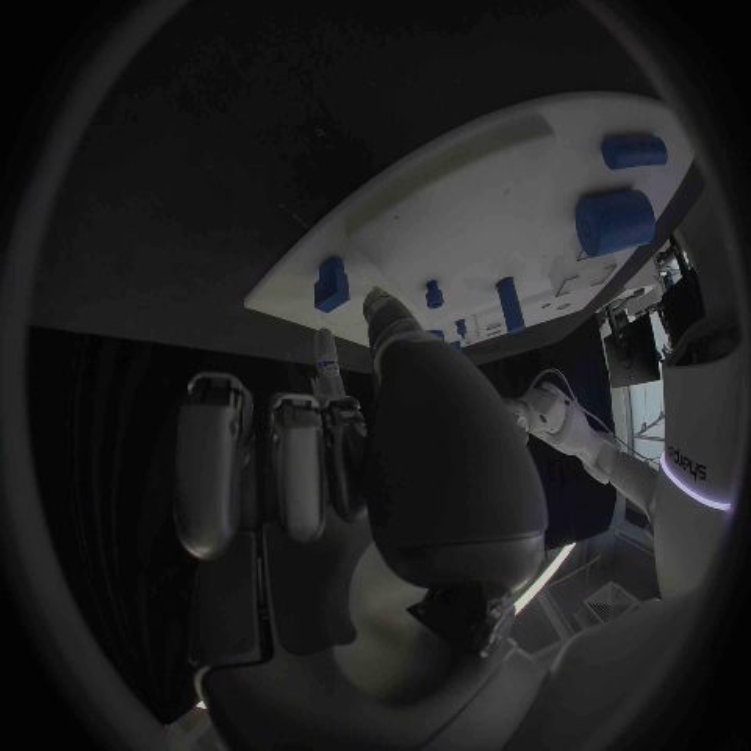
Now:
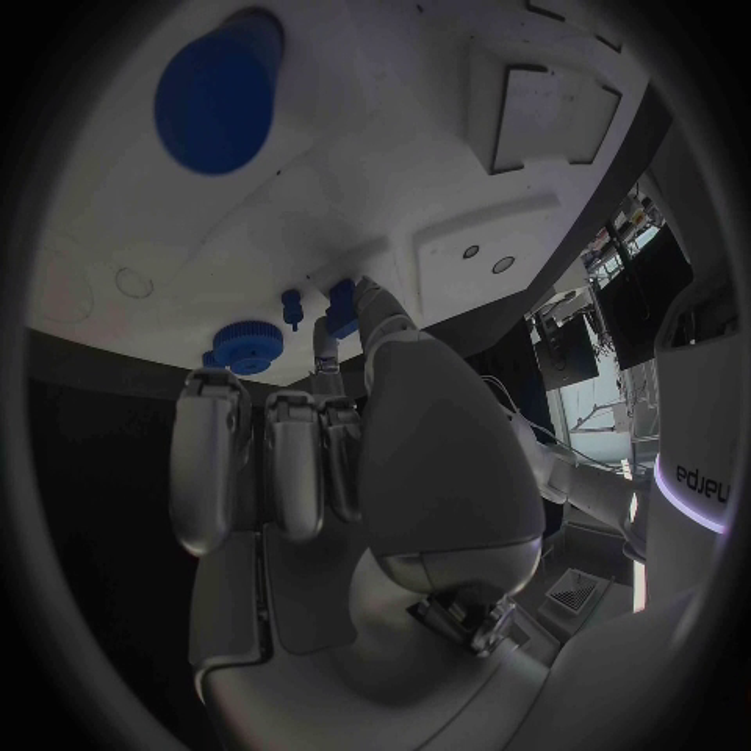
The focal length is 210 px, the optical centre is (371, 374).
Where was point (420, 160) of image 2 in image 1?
[531, 284]
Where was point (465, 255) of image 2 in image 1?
[543, 306]
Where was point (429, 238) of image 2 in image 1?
[528, 303]
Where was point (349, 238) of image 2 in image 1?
[496, 304]
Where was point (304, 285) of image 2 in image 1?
[469, 318]
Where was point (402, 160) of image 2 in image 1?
[525, 285]
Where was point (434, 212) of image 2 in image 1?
[532, 294]
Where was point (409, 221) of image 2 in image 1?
[521, 297]
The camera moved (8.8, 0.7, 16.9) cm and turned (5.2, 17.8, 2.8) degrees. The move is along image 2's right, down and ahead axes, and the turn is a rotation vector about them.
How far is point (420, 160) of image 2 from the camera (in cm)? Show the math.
In image 1: (531, 284)
Lens distortion: too large to triangulate
Depth ≈ 7.4 cm
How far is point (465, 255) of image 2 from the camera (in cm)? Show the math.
In image 1: (543, 306)
Lens distortion: too large to triangulate
Depth ≈ 13.6 cm
